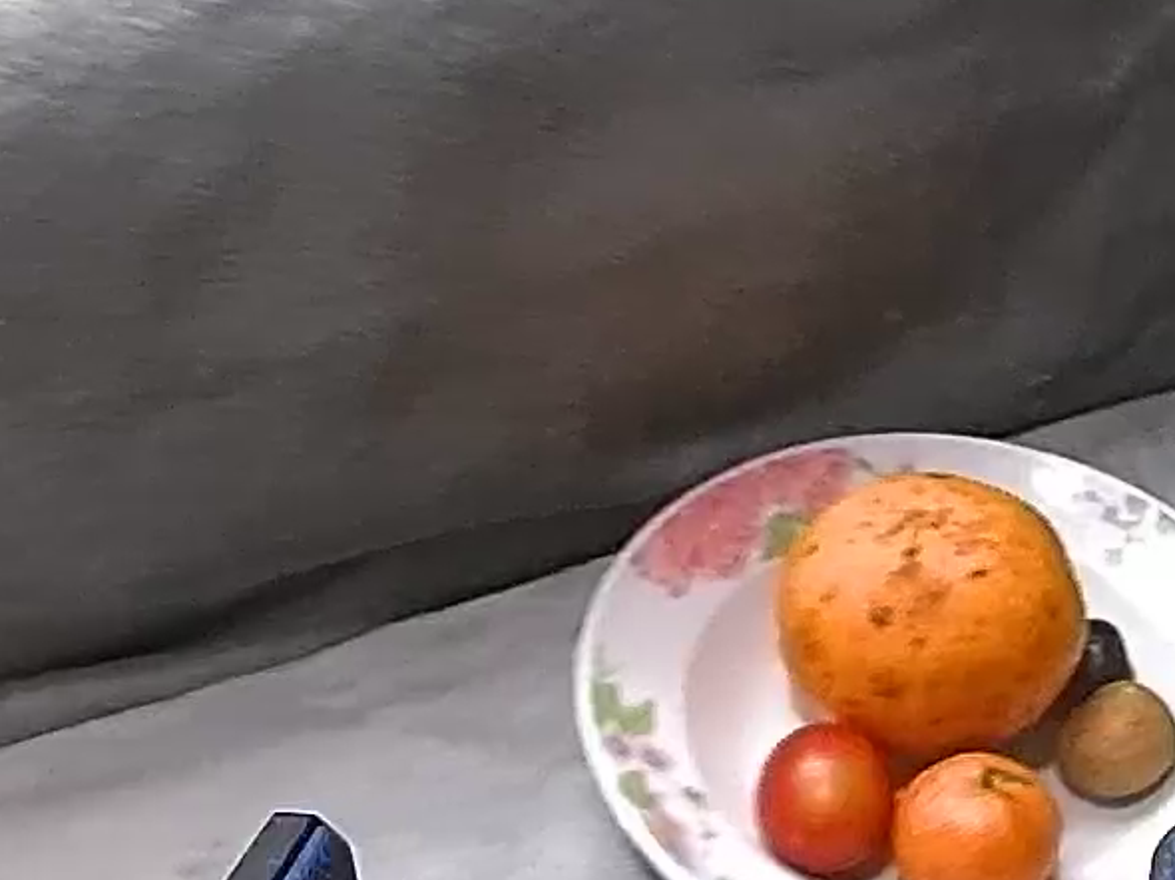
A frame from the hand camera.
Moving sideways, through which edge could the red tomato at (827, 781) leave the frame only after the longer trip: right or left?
left
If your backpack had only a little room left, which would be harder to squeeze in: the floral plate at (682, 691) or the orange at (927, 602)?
the floral plate
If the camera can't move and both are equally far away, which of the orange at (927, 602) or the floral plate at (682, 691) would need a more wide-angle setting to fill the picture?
the floral plate
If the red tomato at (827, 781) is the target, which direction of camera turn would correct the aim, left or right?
right
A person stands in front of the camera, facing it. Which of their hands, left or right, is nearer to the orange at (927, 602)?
left
